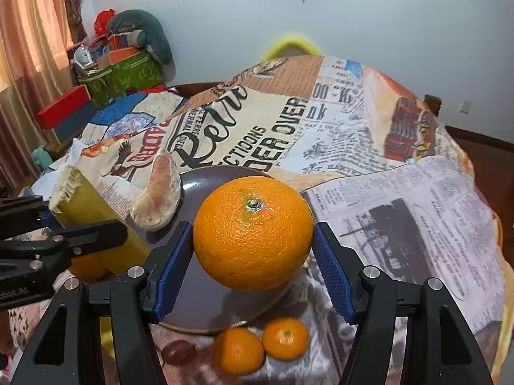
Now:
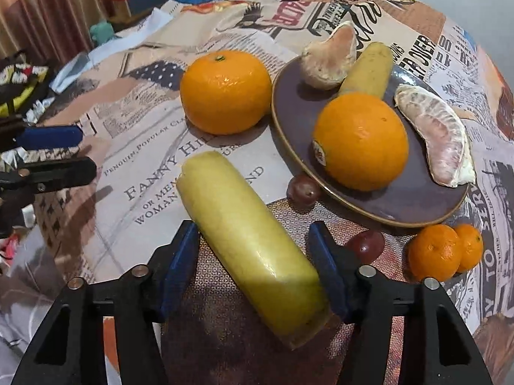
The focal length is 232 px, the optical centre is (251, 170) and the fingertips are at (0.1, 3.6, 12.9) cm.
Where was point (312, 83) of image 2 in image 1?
[150, 230]
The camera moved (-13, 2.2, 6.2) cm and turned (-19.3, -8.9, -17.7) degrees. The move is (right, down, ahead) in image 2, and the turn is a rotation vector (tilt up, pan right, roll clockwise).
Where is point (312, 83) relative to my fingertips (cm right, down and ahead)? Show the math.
Match in image 1: (150, 230)
Lens distortion: too large to triangulate
Depth ≈ 17.5 cm
Right of the camera ≈ 4.9 cm
Down from the camera ≈ -7.1 cm
Offset = (right, down, depth) - fingertips = (4.9, -7.1, 17.5) - (0.1, 3.6, 12.9) = (4.8, -10.7, 4.6) cm
Would the fingertips close on that exact spot? no
